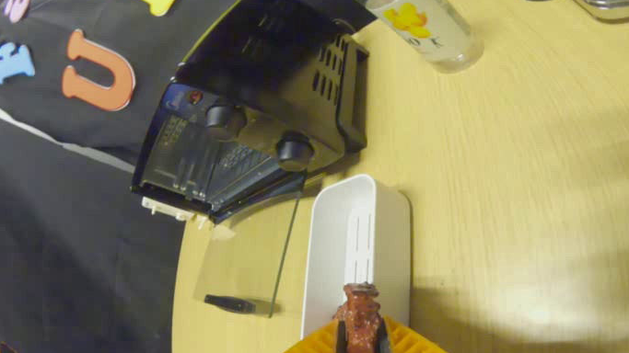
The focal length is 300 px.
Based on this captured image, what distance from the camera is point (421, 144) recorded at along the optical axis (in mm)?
236

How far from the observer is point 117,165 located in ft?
3.322

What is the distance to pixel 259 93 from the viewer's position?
0.225 m

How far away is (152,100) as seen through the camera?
2.301ft

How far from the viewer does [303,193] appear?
1.129 feet

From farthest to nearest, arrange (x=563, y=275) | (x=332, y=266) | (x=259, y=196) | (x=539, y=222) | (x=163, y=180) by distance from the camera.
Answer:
(x=163, y=180) → (x=259, y=196) → (x=332, y=266) → (x=539, y=222) → (x=563, y=275)

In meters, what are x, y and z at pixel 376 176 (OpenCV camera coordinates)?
(0.056, 0.000, 0.264)

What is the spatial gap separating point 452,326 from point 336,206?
0.142 m

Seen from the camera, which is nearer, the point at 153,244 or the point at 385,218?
the point at 385,218

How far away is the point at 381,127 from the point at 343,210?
106 mm

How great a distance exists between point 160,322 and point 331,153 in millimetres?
1324

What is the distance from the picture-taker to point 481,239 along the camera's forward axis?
0.158 meters

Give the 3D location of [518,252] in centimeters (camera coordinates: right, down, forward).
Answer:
(11.6, 4.7, 13.4)

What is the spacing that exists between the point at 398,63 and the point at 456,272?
0.880ft

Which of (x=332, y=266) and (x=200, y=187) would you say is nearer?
(x=332, y=266)

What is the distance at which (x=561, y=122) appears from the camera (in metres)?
0.140

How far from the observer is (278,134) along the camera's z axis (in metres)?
0.246

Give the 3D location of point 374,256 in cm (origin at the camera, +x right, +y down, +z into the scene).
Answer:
(3.5, 5.3, 16.5)

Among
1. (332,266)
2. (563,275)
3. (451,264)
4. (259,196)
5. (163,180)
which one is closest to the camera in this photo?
(563,275)

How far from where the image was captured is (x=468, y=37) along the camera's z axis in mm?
207

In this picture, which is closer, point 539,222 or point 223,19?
point 539,222

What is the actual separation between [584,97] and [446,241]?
15.5 cm

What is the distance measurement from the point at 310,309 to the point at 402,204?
0.368ft
